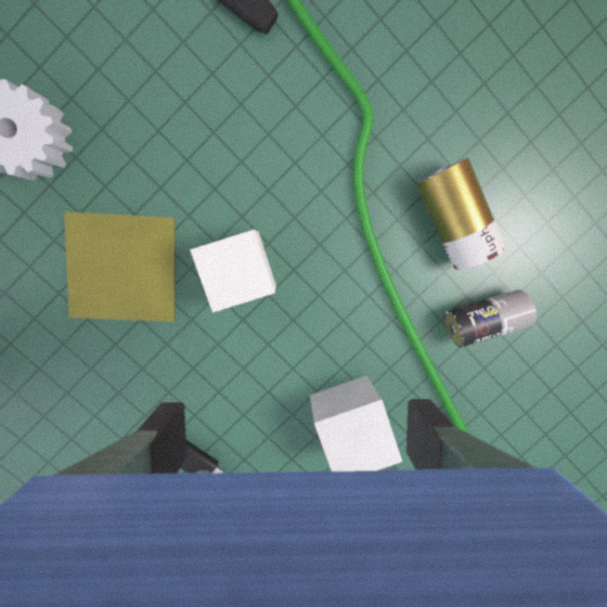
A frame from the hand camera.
1. Measure the straight-line distance from the spot at pixel (246, 204) to the tile at (120, 267).
About 9.2 cm.
2. The block at (354, 427): less than 10 cm from camera? Answer yes or no.
No.
3. What is the distance between the camera and the battery at (462, 215)?
About 22.8 cm.
